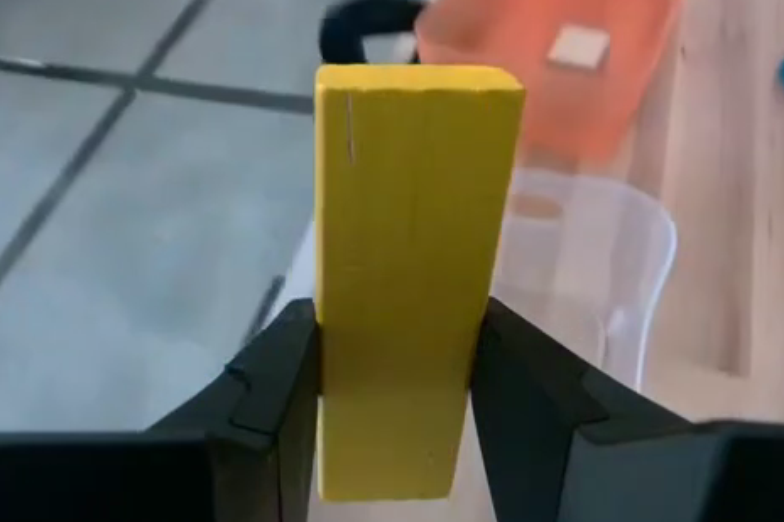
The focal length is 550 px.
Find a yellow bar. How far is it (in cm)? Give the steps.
Pixel: (411, 262)
Edge pixels: (316, 282), (489, 282)
Apparent size = 489 - 316 = 173 px
Real size: about 2.7 cm
Depth = focal length * real size / apparent size = 550 * 2.7 / 173 = 8.6 cm
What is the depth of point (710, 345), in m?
0.249
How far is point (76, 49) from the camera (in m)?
2.076
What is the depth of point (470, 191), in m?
0.079
